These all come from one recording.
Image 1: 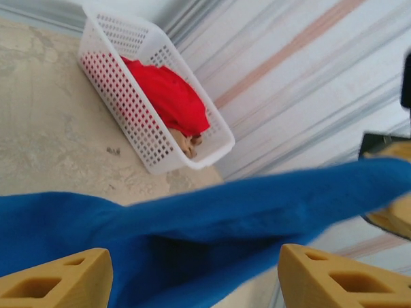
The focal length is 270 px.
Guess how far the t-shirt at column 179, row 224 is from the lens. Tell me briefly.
Maybe 0.138 m.

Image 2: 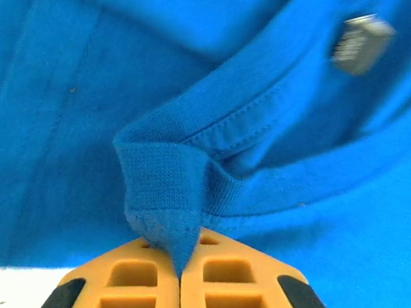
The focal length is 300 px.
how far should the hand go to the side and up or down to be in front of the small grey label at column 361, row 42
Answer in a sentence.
I'd say 0.066 m right and 0.054 m up.

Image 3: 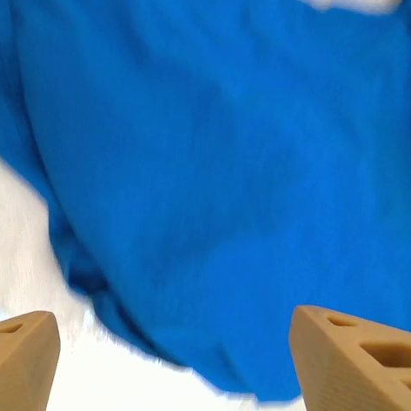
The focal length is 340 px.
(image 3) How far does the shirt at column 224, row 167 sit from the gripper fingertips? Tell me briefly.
0.189 m.

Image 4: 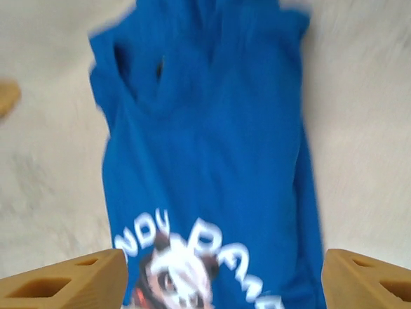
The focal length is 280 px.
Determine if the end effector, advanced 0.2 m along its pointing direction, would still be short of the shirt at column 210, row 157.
no

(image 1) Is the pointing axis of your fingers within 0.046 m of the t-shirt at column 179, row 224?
yes

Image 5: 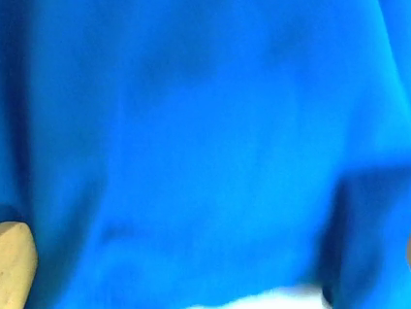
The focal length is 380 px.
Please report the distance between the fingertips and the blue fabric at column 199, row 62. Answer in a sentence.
The fingertips are 0.045 m from the blue fabric at column 199, row 62.

